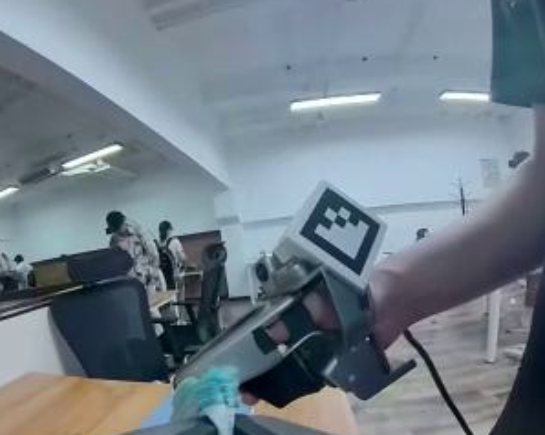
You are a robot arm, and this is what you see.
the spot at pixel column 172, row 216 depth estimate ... 4.68 m.
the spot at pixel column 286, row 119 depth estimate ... 4.70 m.
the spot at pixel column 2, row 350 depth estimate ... 0.55 m.
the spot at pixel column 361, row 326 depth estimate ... 0.17 m.
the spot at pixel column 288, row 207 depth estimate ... 4.72 m.
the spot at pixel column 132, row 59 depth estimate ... 2.10 m.
